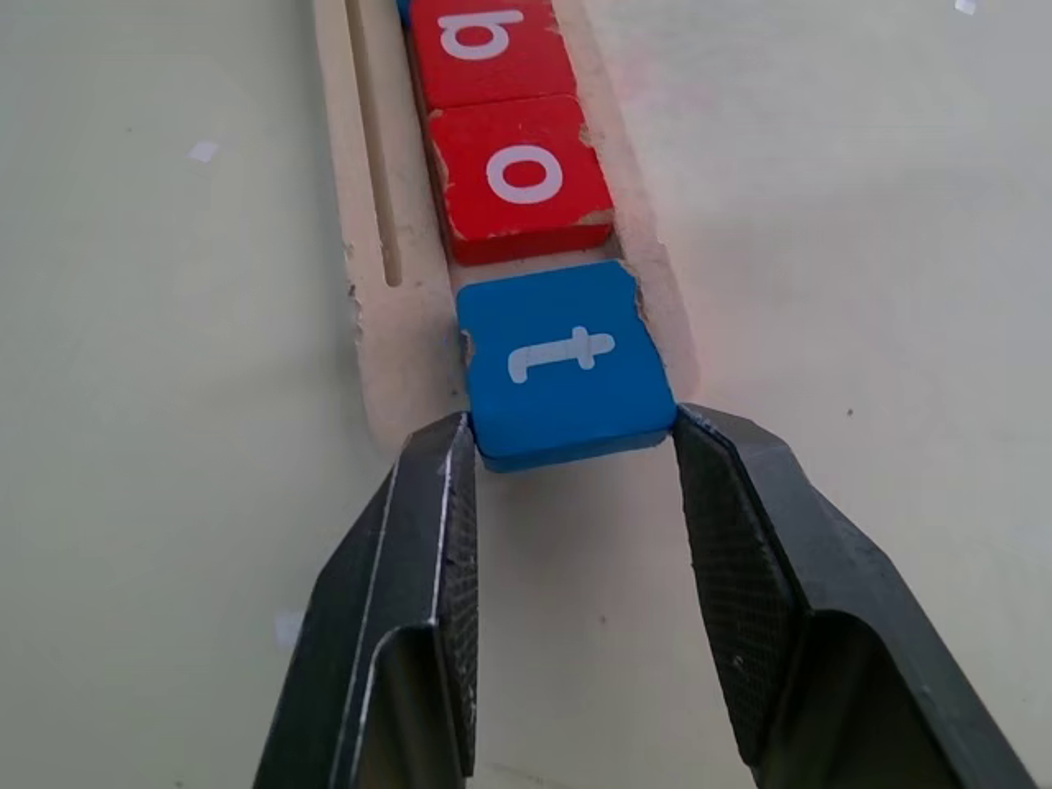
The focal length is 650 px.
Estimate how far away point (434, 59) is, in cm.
13.1
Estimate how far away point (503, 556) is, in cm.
10.8
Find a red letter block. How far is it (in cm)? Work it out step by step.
Position in the image: (523, 189)
Edges: (439, 190), (599, 166)
Apparent span = √((599 − 439)² + (190 − 166)²) = 162 px
True span ≈ 3.1 cm
Depth = focal length × true span ÷ apparent span = 650 × 3.1 ÷ 162 = 12.4 cm
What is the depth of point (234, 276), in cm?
12.5
